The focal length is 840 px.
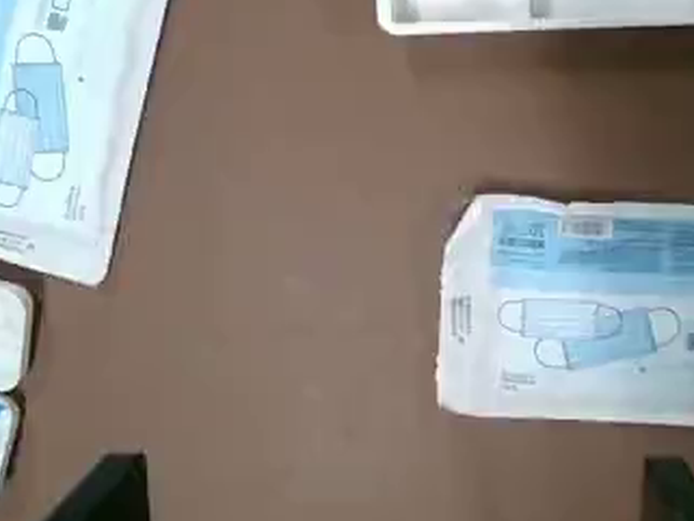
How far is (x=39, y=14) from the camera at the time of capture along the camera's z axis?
1.751 ft

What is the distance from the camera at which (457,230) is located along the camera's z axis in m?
0.528

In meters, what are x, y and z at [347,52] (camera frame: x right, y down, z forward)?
(0.001, -0.130, 0.519)

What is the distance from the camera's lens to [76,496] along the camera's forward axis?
131 mm

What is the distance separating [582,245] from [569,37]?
0.128 metres

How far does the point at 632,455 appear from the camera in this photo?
54.0 cm

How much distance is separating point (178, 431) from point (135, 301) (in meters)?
0.092

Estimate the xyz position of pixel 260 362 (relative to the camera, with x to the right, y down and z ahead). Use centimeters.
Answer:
(-5.5, 6.6, 56.7)

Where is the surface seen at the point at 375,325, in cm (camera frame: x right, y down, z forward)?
(1.9, 4.1, 55.0)

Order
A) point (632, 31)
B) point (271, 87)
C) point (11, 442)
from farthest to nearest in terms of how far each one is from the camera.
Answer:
1. point (11, 442)
2. point (271, 87)
3. point (632, 31)

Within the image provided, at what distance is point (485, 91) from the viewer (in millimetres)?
510

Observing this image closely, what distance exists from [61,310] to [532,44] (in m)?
0.352

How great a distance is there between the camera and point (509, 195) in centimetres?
50.8

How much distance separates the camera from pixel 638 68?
1.616 feet

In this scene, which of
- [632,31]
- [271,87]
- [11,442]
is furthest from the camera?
[11,442]

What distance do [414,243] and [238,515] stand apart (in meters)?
0.222

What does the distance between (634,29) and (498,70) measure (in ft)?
0.286

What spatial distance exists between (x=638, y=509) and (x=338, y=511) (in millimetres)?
200

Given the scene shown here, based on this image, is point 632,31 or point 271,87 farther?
point 271,87

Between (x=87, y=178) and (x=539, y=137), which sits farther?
(x=87, y=178)

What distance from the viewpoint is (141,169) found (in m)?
0.553

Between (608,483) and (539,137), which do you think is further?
(608,483)

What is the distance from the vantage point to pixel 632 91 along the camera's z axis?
0.496 metres
